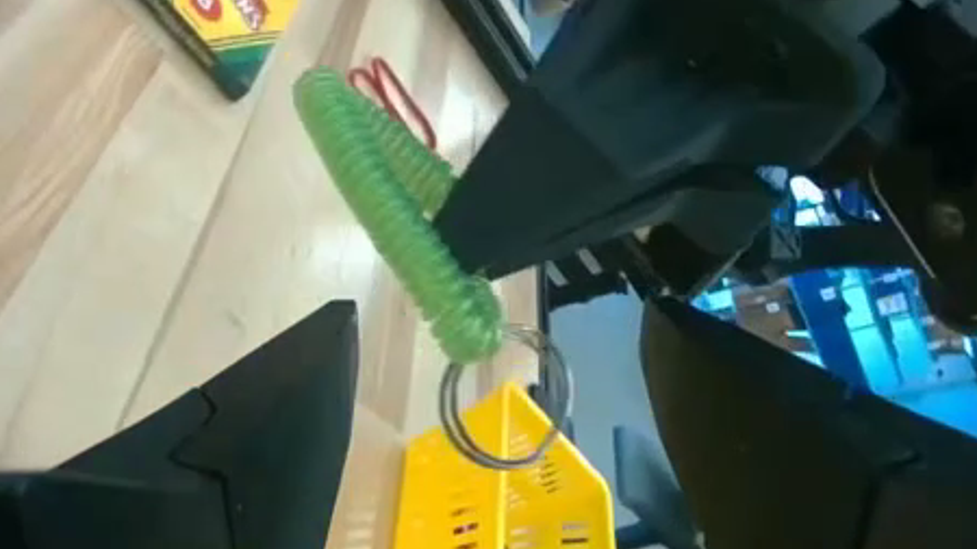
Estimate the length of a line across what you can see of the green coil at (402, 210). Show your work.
Actual size ≈ 2.0 cm
Edge pixels: (369, 233), (454, 177)
Apparent size = √((454 − 369)² + (233 − 177)²) = 102 px
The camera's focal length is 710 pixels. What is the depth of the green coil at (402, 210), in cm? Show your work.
Distance = focal length × actual size / apparent size = 710 × 2.0 / 102 = 13.9 cm
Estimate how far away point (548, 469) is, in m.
0.340
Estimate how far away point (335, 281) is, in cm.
31.6
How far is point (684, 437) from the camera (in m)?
0.090
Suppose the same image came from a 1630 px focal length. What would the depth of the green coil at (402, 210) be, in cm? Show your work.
Distance = focal length × actual size / apparent size = 1630 × 2.0 / 102 = 32.0 cm
